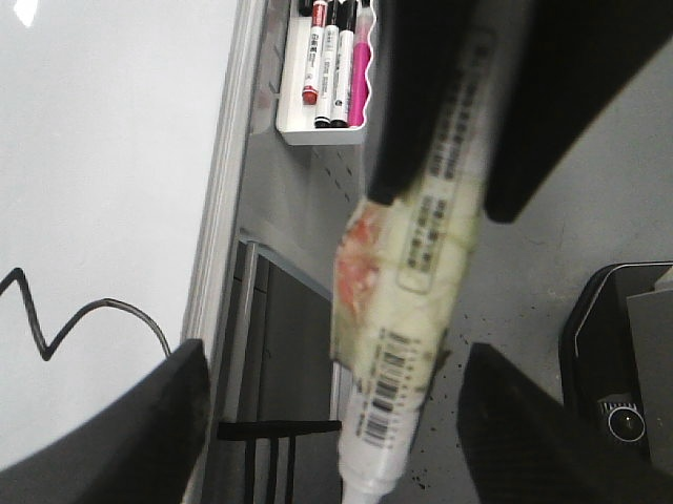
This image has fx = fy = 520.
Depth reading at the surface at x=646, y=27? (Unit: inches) About 2.6 inches
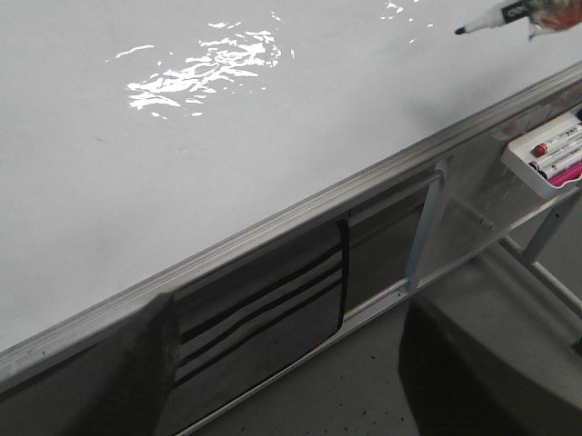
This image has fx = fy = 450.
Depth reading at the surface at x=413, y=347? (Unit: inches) About 4.1 inches
